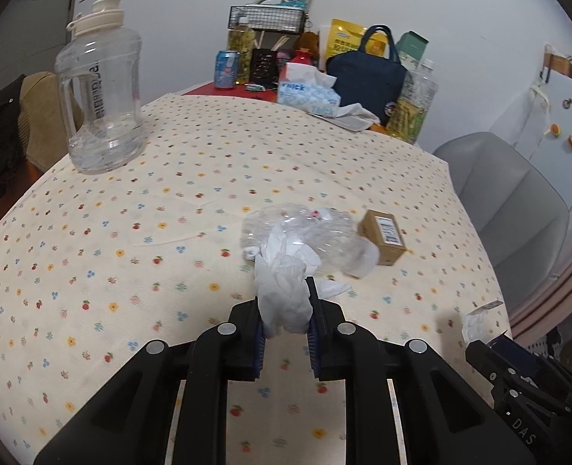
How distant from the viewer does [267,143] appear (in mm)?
324

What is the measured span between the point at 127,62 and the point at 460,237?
1.591ft

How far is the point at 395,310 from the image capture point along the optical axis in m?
0.175

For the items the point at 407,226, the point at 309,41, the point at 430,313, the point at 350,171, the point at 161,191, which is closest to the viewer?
the point at 430,313

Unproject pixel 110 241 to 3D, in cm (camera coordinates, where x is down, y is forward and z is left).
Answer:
(0.9, 16.4, 15.3)

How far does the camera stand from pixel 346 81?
0.501 meters

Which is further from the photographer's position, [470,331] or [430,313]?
[430,313]

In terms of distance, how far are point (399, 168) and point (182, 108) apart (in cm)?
43.6

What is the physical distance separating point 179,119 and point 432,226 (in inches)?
17.32

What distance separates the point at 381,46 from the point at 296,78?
1.220 ft

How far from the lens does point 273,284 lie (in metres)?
0.101

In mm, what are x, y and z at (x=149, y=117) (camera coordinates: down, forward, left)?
(-214, 350, 258)

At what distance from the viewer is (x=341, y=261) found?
185 millimetres

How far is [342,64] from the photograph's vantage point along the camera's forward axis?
0.482 meters

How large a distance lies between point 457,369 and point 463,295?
0.297ft

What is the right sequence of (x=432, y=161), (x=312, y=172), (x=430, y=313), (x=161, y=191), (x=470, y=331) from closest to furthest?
(x=470, y=331)
(x=430, y=313)
(x=161, y=191)
(x=312, y=172)
(x=432, y=161)

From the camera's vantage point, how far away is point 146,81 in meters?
0.807

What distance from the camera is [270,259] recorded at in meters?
0.123

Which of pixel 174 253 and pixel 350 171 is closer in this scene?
pixel 174 253

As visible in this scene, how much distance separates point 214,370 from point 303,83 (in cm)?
54.0

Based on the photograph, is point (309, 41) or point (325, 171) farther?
point (309, 41)

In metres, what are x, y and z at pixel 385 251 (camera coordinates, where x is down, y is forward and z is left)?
(0.017, 0.190, -0.086)

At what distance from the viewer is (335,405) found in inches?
4.62
